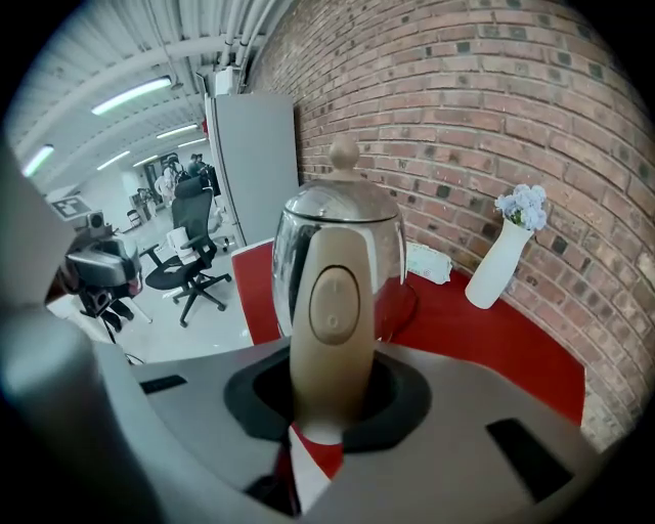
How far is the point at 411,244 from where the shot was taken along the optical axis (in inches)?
18.84

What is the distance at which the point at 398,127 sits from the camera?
16.91 inches

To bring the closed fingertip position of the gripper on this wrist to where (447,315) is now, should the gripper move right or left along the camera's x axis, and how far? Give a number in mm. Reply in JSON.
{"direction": "right", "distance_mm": 305}

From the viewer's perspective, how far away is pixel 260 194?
100.1 centimetres

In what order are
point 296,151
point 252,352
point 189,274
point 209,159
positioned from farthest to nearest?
point 209,159 → point 296,151 → point 189,274 → point 252,352

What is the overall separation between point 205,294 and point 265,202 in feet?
3.317

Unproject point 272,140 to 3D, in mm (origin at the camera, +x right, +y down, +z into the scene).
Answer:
(-378, -790, 861)

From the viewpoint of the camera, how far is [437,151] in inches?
14.45

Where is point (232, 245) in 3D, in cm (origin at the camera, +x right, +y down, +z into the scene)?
(-148.0, -18.9, 215.0)

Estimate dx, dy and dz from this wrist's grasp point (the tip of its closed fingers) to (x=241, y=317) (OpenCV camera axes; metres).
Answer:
(-0.724, 0.452, 1.027)

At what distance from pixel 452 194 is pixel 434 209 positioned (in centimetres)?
8.1

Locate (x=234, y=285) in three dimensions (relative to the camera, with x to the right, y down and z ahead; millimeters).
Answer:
(-970, 287, 1436)

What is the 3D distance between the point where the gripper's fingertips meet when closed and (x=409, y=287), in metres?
0.379

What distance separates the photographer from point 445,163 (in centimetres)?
36.3

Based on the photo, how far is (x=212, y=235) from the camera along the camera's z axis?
85.55 inches

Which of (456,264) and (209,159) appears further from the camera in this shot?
(209,159)

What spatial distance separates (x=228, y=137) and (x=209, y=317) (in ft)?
4.578

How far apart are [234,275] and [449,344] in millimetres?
614

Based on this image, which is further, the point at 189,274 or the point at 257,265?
the point at 189,274

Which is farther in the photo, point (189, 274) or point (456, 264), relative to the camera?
point (189, 274)

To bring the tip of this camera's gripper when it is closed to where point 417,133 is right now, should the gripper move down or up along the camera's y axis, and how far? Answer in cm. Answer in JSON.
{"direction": "up", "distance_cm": 46.9}

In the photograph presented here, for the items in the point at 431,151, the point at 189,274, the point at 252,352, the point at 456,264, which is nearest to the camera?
the point at 252,352

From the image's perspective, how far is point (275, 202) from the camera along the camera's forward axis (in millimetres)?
1098

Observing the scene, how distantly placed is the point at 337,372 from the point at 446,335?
0.360m

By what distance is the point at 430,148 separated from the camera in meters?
0.381

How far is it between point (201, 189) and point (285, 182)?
879 millimetres

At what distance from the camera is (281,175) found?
102.4cm
